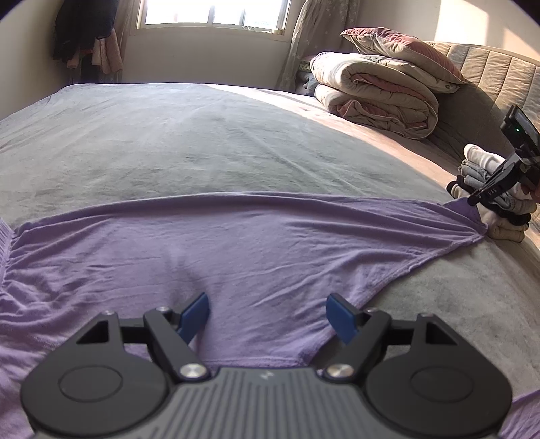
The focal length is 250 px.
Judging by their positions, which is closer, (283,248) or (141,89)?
(283,248)

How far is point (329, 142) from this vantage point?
0.52 metres

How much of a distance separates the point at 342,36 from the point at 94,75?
92.85 inches

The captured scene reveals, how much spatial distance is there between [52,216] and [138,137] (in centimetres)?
24.9

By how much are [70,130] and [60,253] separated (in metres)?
0.43

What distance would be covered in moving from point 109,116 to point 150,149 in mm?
308

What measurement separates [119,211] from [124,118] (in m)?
0.42

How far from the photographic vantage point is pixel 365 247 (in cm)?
24.1

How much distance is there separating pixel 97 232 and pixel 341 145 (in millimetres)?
500

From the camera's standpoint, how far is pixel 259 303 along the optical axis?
168 mm

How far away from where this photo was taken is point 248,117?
0.58 metres

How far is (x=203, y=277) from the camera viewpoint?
176 mm

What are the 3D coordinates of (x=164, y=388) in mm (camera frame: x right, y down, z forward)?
(-25, 37, 50)

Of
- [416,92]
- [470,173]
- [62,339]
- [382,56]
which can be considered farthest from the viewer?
[382,56]

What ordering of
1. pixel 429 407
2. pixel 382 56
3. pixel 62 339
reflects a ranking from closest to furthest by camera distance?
pixel 429 407, pixel 62 339, pixel 382 56

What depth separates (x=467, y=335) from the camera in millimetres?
163

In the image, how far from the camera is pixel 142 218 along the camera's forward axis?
213mm

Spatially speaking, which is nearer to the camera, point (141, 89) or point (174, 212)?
point (174, 212)

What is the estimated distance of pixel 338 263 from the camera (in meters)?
0.21

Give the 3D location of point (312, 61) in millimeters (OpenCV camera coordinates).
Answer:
(256, -964, 1124)

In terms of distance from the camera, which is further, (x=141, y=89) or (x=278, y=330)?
(x=141, y=89)

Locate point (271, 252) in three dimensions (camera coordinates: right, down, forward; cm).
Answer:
(0.5, 1.2, 21.0)

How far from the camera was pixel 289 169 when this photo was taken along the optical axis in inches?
14.00
